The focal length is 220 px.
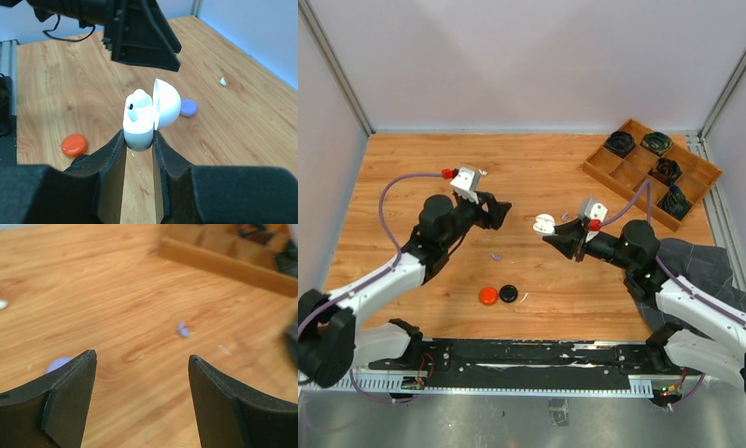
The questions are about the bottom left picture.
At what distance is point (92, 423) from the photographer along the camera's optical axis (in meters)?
0.29

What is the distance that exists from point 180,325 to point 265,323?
0.20 m

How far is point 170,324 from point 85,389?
11.59 inches

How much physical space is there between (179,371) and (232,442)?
0.959 ft

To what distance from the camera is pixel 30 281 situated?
376 millimetres

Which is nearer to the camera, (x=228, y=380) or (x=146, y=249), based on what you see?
(x=228, y=380)

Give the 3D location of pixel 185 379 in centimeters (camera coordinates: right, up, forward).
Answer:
(5.8, -7.0, 36.1)

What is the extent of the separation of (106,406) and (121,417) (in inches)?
1.00

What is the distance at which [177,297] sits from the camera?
445mm

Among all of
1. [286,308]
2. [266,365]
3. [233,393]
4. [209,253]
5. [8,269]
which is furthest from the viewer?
[286,308]

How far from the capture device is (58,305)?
36.8 cm

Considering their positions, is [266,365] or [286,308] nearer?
[266,365]

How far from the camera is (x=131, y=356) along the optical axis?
0.36 metres

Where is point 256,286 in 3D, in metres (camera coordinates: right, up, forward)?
(0.249, 0.116, 0.523)

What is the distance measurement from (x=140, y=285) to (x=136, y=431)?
0.864ft

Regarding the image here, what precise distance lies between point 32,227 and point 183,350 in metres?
0.39

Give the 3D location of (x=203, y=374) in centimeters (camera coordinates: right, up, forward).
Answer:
(2.6, -1.8, 10.9)

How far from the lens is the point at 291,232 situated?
0.61 m

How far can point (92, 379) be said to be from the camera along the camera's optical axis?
0.15 meters

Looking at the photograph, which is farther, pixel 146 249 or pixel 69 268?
pixel 146 249

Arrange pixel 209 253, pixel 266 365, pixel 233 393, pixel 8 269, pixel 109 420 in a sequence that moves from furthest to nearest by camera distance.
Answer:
pixel 209 253 > pixel 266 365 > pixel 8 269 > pixel 109 420 > pixel 233 393

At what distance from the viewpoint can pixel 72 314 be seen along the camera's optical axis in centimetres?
36.6

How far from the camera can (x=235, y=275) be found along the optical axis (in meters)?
0.50
